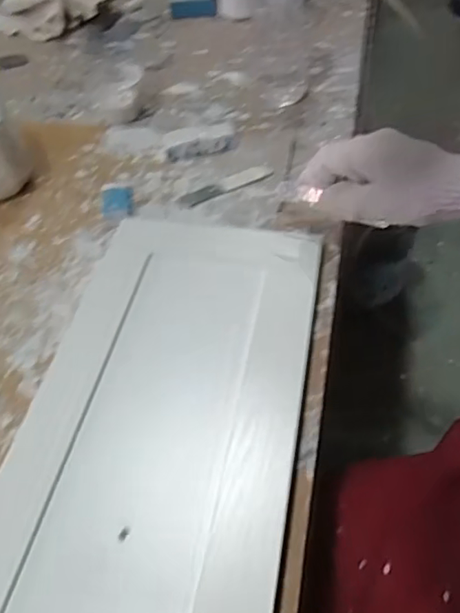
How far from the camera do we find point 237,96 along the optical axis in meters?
0.62

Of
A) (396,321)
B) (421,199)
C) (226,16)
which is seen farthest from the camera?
(396,321)

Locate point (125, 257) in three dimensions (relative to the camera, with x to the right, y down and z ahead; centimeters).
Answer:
(-8.8, -4.4, 46.2)

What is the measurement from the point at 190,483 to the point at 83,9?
699 millimetres

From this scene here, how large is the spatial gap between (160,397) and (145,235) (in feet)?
0.45

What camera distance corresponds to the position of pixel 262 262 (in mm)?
451

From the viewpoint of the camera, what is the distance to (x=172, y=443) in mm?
430

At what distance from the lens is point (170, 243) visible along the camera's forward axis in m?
0.46

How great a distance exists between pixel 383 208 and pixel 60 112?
0.43m

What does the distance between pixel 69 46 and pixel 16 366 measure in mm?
532

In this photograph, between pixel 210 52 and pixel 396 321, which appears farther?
pixel 396 321

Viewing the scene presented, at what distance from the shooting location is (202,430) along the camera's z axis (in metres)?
0.43

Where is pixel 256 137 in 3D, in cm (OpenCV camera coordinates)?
(2.8, -18.3, 56.9)

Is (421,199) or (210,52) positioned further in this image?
(210,52)

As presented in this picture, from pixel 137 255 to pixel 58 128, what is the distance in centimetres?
24.3

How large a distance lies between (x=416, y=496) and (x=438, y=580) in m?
0.06

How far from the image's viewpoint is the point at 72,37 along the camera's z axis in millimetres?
754

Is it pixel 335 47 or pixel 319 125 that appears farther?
pixel 335 47

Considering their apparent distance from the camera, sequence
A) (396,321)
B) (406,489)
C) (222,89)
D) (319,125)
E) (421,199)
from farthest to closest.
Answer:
(396,321)
(222,89)
(319,125)
(406,489)
(421,199)

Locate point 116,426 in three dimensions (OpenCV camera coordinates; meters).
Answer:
(-0.086, 0.088, 0.431)

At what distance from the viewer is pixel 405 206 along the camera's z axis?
38.1 centimetres

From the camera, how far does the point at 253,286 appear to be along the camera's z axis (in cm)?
45.2

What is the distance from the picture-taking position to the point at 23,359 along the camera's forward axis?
41.9cm
